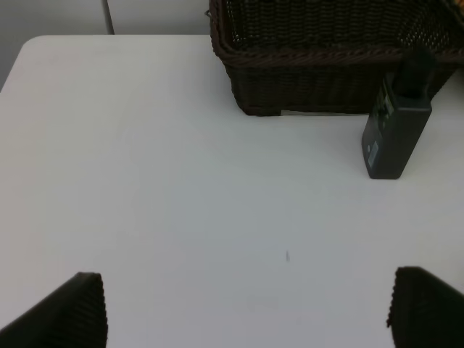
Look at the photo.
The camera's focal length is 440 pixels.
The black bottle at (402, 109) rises 139 millimeters from the table.
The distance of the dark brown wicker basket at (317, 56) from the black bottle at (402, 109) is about 106 millimeters.
